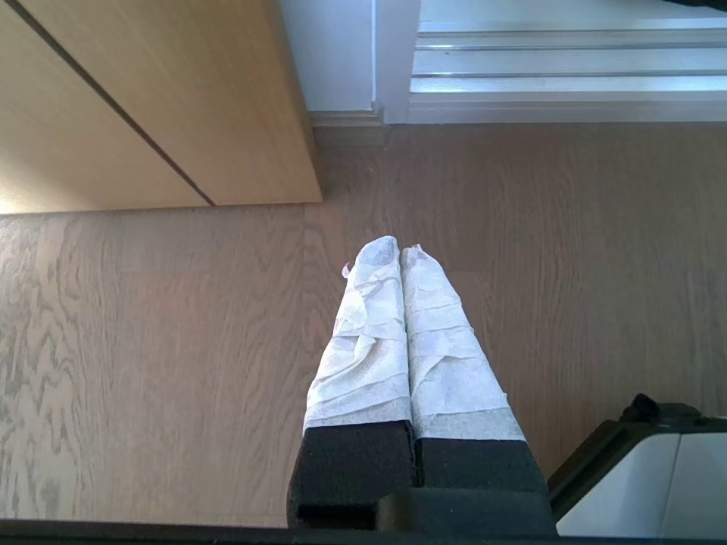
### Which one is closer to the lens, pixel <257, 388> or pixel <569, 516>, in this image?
pixel <569, 516>

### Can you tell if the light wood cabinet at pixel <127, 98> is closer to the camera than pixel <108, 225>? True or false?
true

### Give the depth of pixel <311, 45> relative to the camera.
approx. 529 millimeters

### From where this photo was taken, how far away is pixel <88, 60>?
approx. 362 millimeters

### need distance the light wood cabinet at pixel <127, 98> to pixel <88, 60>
approx. 53 millimeters

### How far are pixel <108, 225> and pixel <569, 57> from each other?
approx. 683 millimeters

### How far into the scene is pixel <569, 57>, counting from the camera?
approx. 671 millimeters

